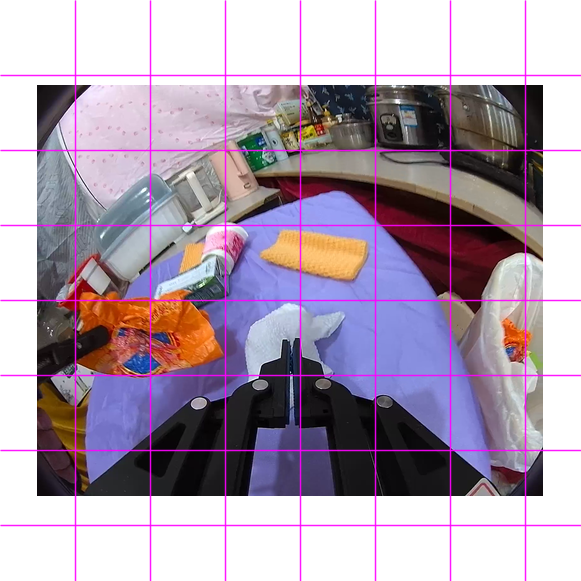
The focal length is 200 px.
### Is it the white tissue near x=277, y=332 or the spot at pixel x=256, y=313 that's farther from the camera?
The spot at pixel x=256, y=313

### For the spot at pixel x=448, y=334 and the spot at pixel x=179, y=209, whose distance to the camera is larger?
The spot at pixel x=179, y=209

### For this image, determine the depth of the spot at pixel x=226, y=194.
0.720 meters

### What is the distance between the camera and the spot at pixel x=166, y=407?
0.171 meters

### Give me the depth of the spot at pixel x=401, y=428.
0.052 meters

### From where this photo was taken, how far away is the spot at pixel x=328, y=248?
0.237 meters

